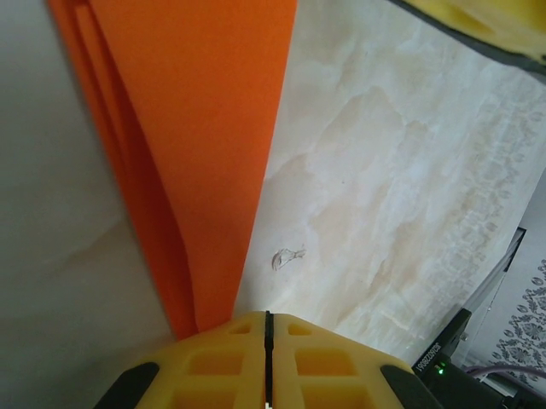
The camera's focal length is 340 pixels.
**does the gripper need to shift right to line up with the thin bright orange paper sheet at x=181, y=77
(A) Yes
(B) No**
B

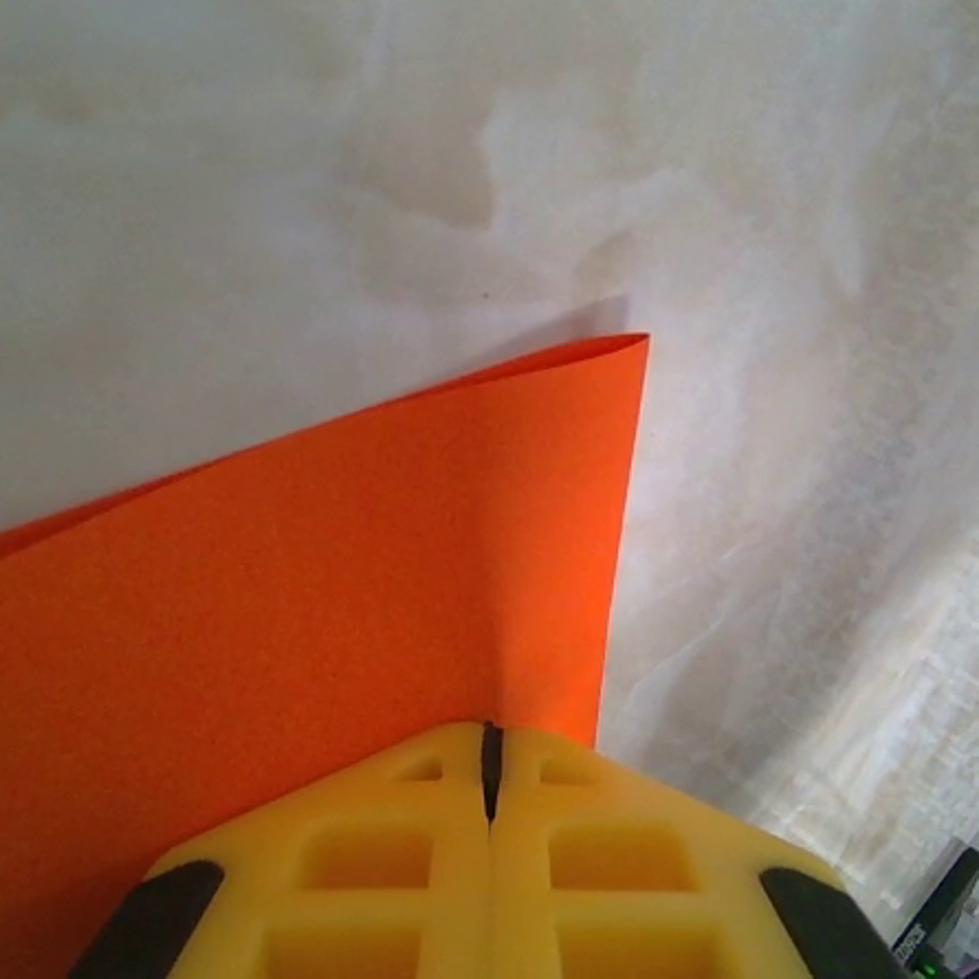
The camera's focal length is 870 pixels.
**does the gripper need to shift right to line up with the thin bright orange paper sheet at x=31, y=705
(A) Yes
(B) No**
B

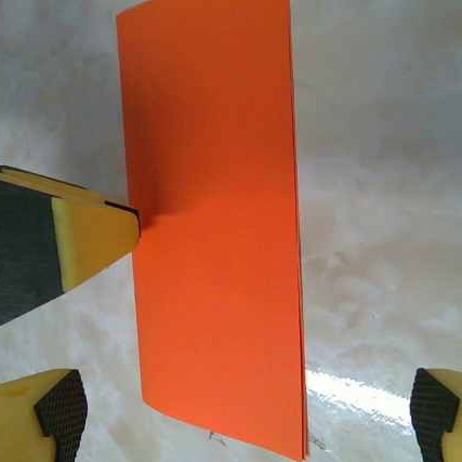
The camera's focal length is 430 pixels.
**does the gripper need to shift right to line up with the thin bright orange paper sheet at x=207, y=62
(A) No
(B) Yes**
A

